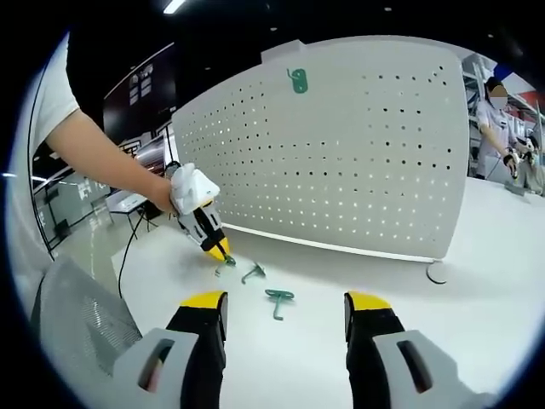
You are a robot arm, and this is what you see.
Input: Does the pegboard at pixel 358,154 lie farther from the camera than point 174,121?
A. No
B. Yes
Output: A. No
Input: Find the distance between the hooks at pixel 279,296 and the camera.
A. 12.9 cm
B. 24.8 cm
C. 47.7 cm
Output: B. 24.8 cm
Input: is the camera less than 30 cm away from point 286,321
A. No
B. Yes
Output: B. Yes
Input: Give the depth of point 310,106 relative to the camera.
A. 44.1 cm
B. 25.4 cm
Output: B. 25.4 cm
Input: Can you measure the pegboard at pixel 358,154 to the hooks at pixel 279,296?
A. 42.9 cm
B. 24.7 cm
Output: B. 24.7 cm
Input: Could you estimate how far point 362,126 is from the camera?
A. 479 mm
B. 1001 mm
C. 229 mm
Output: C. 229 mm
